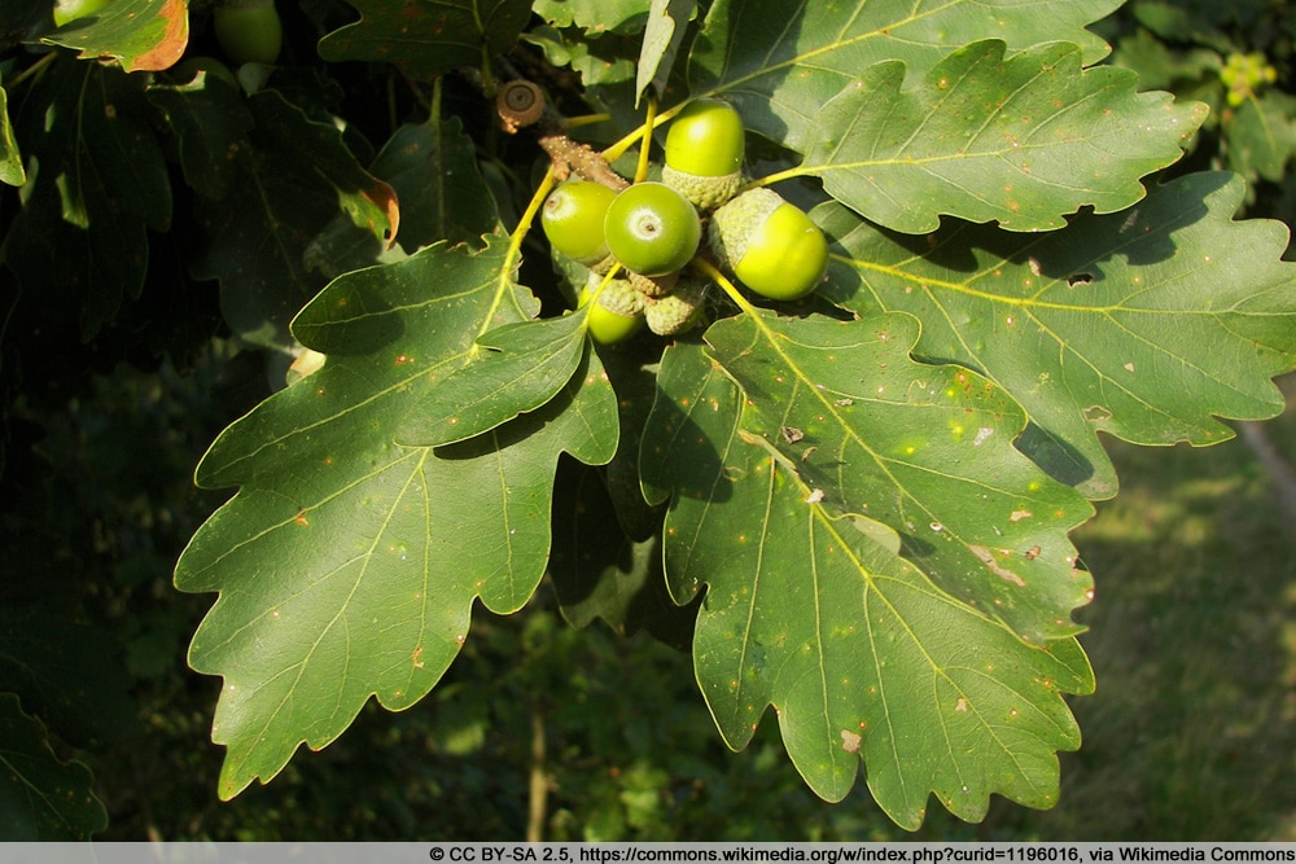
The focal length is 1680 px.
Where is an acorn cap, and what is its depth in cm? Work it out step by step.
Location: (740, 224)
Edges: (716, 258), (767, 189)
Span in pixels = √((767 - 716)² + (258 - 189)²) = 86 px
True span ≈ 1.5 cm
Distance from the camera = focal length · true span / span in pixels = 1680 · 1.5 / 86 = 29.3 cm
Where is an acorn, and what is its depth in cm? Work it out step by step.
Location: (769, 245)
Edges: (719, 209), (818, 280)
Span in pixels = √((818 - 719)² + (280 - 209)²) = 122 px
True span ≈ 2.1 cm
Distance from the camera = focal length · true span / span in pixels = 1680 · 2.1 / 122 = 28.9 cm
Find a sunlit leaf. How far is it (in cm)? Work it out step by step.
Location: (843, 626)
Edges: (648, 439), (1049, 805)
Span in pixels = √((1049 - 648)² + (805 - 439)²) = 543 px
True span ≈ 9.4 cm
Distance from the camera = focal length · true span / span in pixels = 1680 · 9.4 / 543 = 29.1 cm
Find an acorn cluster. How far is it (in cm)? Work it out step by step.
Location: (683, 231)
Edges: (559, 251), (797, 207)
Span in pixels = √((797 - 559)² + (251 - 207)²) = 242 px
True span ≈ 4.1 cm
Distance from the camera = focal length · true span / span in pixels = 1680 · 4.1 / 242 = 28.5 cm
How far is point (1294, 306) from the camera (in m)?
0.297
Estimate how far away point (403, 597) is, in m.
0.285
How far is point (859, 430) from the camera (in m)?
0.280
